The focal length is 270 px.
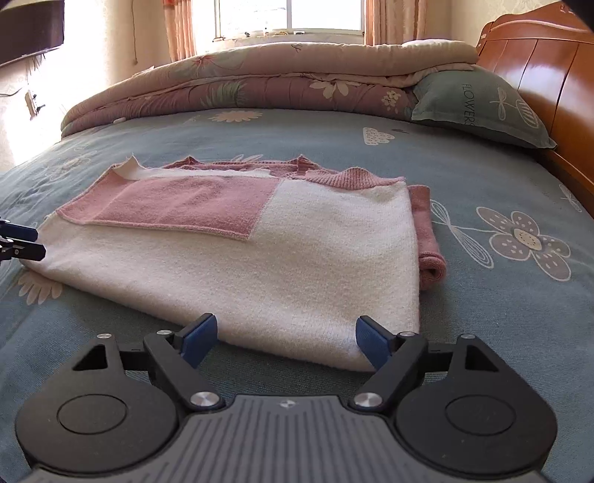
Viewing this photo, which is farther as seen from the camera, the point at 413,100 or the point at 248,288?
the point at 413,100

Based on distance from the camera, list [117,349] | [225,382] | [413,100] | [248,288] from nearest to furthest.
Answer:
[117,349] < [225,382] < [248,288] < [413,100]

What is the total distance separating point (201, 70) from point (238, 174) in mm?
714

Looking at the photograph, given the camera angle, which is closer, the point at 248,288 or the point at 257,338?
the point at 257,338

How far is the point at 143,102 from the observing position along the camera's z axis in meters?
0.851

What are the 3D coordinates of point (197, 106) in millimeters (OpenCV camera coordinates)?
(-310, -513, 822)

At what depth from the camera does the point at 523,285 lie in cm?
19.6

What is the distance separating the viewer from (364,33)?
1.594 meters

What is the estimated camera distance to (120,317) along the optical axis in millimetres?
188

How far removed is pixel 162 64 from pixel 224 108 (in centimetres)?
209.7

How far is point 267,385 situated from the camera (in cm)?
14.7

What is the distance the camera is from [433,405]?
50mm

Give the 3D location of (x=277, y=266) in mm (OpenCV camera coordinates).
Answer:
(-8, 8, 205)

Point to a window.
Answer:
(290,14)

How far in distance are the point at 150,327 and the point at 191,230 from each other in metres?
0.097

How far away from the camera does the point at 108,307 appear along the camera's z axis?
0.638ft

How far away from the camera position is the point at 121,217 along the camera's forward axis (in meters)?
0.270

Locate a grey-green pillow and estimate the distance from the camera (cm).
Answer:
(482, 108), 49.4 cm

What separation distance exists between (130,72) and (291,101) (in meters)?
2.194
